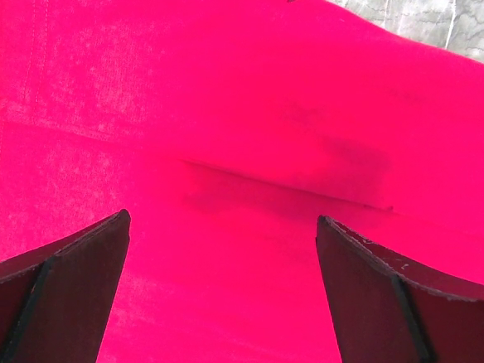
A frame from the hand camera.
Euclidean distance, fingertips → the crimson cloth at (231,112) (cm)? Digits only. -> 6.9
